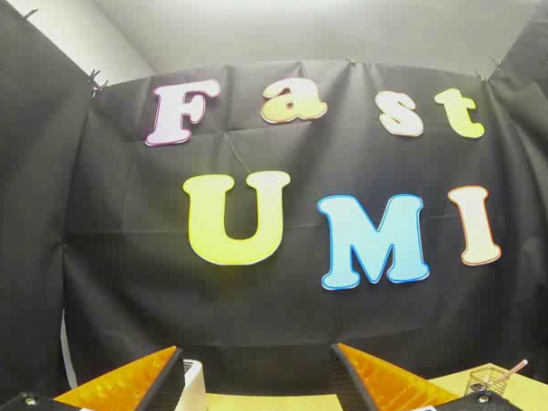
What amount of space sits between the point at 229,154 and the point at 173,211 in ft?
0.895

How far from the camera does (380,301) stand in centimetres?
76.7

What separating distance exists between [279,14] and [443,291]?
2252 mm

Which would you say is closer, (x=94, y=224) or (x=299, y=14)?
(x=94, y=224)

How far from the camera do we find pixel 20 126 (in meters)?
0.666

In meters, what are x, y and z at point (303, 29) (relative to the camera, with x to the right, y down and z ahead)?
(0.249, -1.580, 1.908)

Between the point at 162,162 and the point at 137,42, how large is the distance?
6.588 ft

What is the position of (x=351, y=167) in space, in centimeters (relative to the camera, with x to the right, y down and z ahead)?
(24.8, -14.2, 92.0)

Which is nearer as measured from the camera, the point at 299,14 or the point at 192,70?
the point at 192,70

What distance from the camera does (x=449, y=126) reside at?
1006mm

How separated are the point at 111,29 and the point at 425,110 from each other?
2.276 metres

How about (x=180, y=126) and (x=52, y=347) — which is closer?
(x=52, y=347)

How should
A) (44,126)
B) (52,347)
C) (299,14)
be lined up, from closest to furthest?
(52,347)
(44,126)
(299,14)

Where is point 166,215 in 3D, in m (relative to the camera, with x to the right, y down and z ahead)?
(-0.322, 0.030, 0.850)

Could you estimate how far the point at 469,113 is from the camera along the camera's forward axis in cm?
104.3

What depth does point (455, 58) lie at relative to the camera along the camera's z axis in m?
1.843

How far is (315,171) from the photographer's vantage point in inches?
35.99

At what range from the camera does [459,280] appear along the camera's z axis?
2.576ft

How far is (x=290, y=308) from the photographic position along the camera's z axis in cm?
75.7

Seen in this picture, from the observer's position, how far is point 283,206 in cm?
86.9

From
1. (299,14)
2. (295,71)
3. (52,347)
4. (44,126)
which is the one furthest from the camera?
(299,14)

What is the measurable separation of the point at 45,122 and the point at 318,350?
1244mm

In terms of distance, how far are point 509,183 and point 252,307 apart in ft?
3.578
